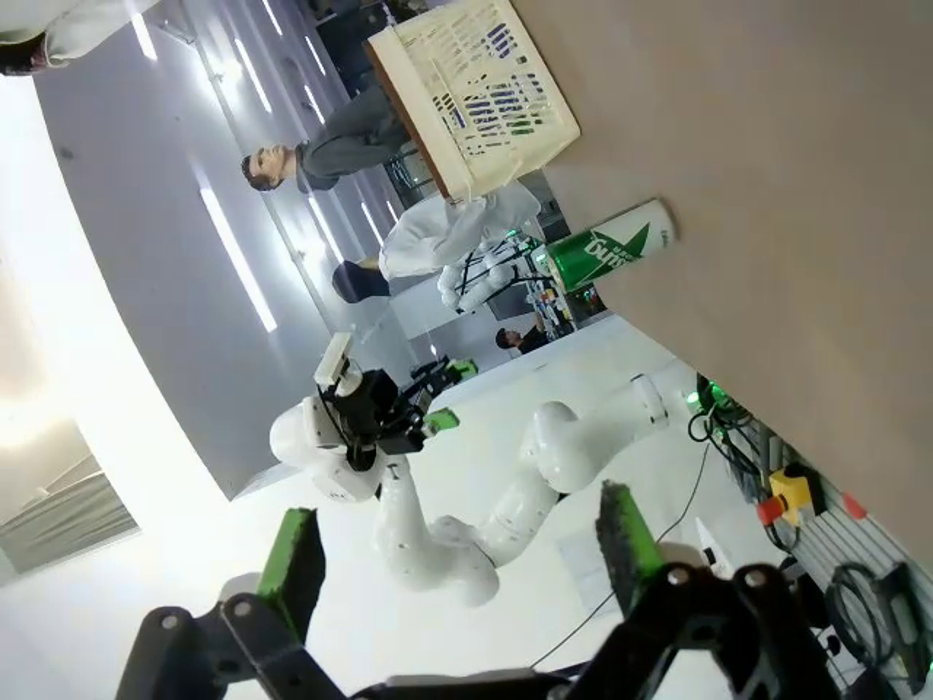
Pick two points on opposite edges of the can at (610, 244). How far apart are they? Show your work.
Physical size ~ 4.6 cm
Endpoints: (601, 224), (620, 265)
Size in pixels = sqrt((620 - 601)**2 + (265 - 224)**2) = 45 px
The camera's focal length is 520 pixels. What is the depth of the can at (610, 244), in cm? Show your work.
Distance from the camera = focal length * physical size / size in pixels = 520 * 4.6 / 45 = 53.2 cm
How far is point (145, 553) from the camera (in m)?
2.208
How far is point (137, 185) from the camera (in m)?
2.325
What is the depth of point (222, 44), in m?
4.017
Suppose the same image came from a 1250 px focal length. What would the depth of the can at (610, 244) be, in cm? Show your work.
Distance from the camera = focal length * physical size / size in pixels = 1250 * 4.6 / 45 = 127.8 cm
